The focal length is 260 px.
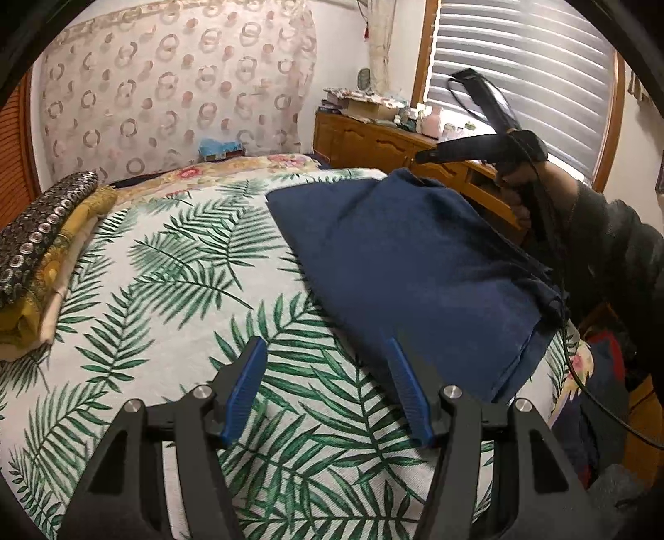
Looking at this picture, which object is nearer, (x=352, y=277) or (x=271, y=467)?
(x=271, y=467)

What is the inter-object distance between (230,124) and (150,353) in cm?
204.8

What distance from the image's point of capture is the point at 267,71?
1478 mm

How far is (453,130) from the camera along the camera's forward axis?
126.8 cm

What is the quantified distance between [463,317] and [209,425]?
187 millimetres

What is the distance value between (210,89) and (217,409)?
2111mm

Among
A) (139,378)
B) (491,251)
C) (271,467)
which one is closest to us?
(271,467)

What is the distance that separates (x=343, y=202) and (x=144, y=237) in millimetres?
252

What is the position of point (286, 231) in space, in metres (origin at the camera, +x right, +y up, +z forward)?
(-0.046, 0.049, 0.272)

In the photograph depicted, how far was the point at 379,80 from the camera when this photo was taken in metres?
1.63

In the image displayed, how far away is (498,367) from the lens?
0.482ft

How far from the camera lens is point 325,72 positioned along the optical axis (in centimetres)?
172.4

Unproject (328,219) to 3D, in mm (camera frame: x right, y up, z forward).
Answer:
(-1, 64, 282)

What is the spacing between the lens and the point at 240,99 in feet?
5.05

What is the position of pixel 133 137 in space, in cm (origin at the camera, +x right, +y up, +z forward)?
(-142.0, 100.8, 122.6)

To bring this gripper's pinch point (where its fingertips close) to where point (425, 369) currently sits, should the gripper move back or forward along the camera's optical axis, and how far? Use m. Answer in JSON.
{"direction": "back", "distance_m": 0.043}

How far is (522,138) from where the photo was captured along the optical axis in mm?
172

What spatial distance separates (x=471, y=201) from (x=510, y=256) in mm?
1190

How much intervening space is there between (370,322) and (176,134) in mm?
2041

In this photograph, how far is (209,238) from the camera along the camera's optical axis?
0.26 meters

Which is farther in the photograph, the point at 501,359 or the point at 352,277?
the point at 352,277

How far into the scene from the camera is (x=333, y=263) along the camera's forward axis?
0.23m

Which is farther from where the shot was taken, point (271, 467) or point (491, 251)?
point (491, 251)

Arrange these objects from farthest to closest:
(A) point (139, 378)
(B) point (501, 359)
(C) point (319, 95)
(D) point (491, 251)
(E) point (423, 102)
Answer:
(C) point (319, 95) > (E) point (423, 102) > (D) point (491, 251) > (B) point (501, 359) > (A) point (139, 378)

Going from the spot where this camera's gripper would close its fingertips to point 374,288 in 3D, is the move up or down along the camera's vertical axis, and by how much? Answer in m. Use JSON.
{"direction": "up", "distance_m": 0.025}

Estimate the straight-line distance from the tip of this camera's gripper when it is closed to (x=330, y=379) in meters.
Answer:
0.04

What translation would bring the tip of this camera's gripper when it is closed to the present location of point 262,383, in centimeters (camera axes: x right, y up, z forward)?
(-4.2, -3.3, 1.8)
